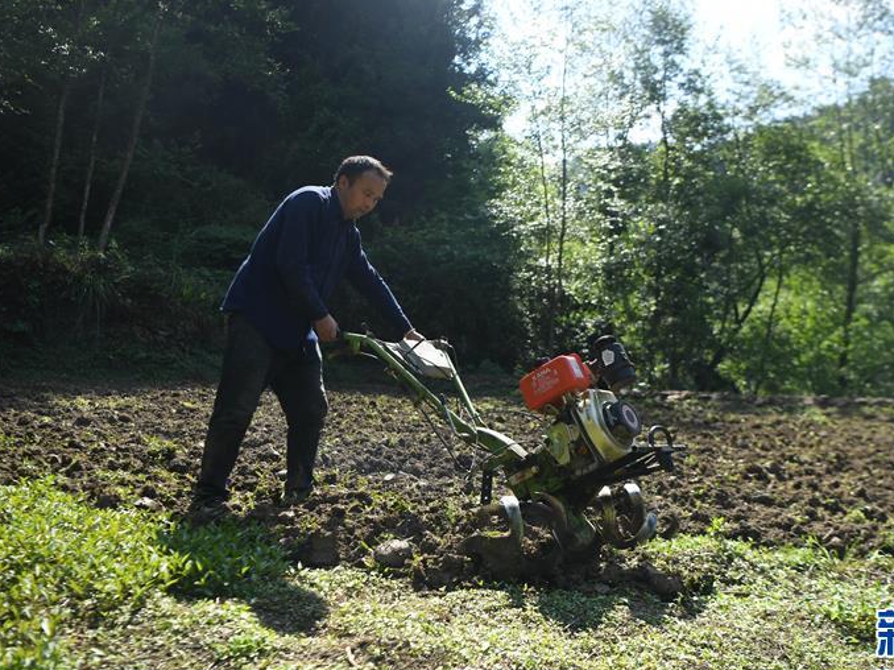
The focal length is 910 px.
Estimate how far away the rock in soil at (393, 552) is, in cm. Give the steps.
Edge pixels: (374, 553), (412, 553)
Real span ≈ 19.0 cm
Apparent span = 412 − 374 = 38 px
Distance from the camera = focal length × real span ÷ apparent span = 910 × 19.0 ÷ 38 = 455.0 cm
